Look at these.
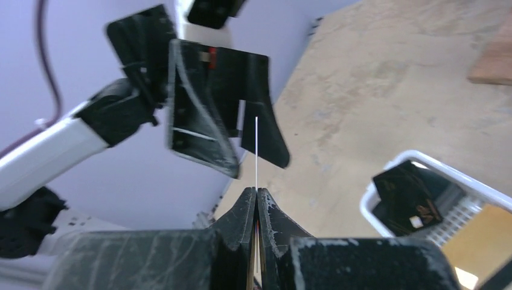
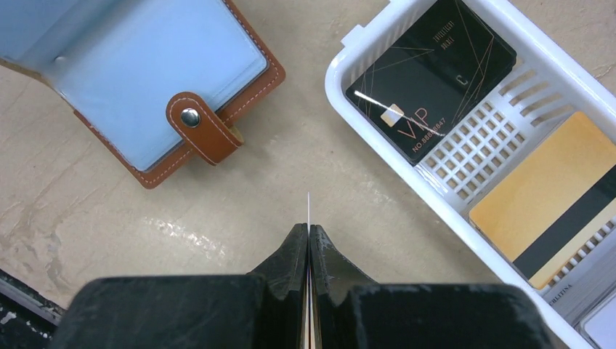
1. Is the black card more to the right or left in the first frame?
right
